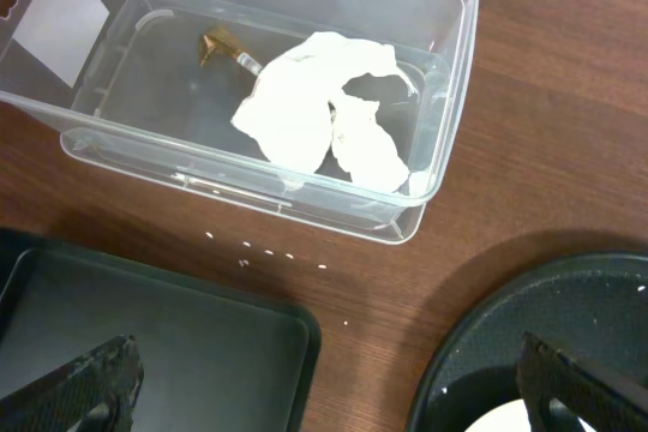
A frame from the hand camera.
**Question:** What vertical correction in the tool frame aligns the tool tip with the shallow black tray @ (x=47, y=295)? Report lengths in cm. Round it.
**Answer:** Down 13 cm

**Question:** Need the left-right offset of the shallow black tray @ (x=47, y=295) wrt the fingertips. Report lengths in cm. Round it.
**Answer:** Left 23 cm

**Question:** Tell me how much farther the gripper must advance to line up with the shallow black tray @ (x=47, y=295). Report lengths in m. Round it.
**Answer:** About 0.18 m

